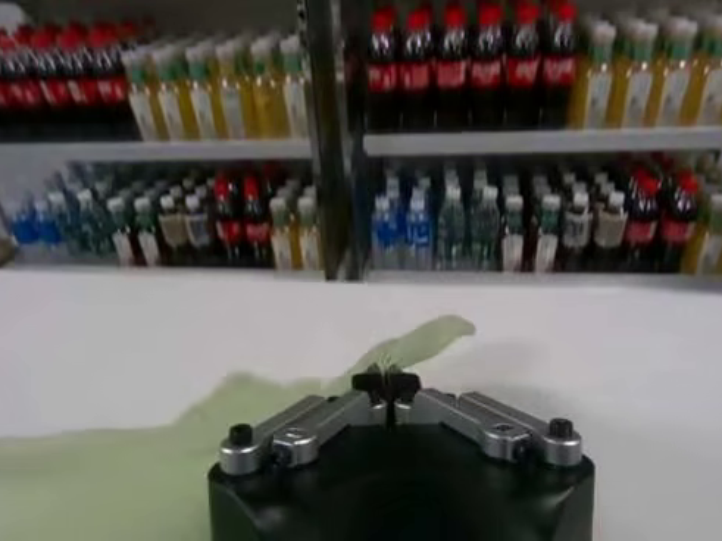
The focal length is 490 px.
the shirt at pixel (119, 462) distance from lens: 10.8 inches
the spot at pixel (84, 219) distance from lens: 49.9 inches
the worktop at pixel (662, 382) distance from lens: 11.7 inches
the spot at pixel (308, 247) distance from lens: 47.3 inches
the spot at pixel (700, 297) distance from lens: 14.4 inches
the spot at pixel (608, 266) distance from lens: 43.1 inches
